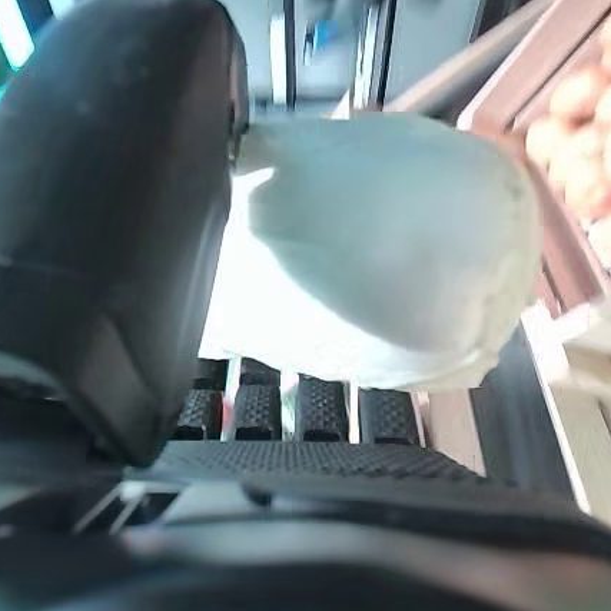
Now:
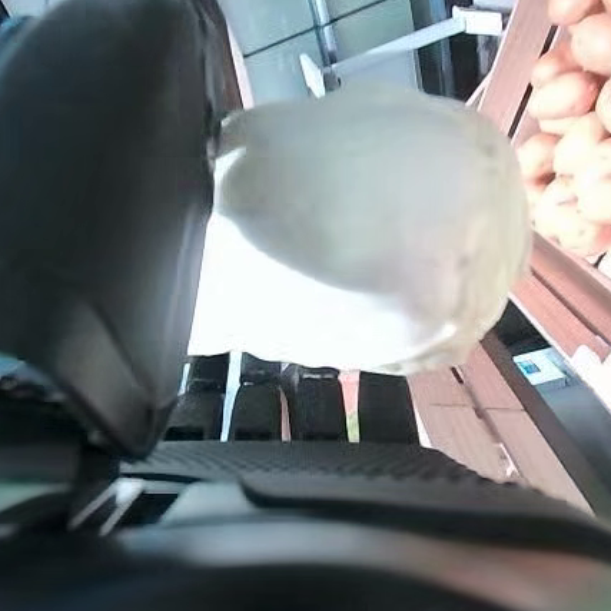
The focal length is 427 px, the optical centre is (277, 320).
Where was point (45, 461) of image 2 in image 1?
on the gripper
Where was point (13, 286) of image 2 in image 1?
on the gripper
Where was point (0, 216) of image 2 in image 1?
moved
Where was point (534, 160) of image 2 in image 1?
[579, 95]
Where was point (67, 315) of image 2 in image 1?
on the gripper
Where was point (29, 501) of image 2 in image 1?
on the gripper
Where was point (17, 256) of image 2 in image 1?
on the gripper
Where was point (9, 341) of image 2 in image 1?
on the gripper
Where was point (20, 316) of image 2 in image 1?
on the gripper
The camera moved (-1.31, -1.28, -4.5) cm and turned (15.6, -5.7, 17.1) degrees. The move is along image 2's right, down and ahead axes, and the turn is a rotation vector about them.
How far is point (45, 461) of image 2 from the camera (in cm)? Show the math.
In image 1: it moves with the camera, so can't triangulate
Depth by eye ≈ 5.0 cm
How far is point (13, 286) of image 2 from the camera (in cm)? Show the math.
In image 1: it moves with the camera, so can't triangulate
Depth by eye ≈ 4.8 cm
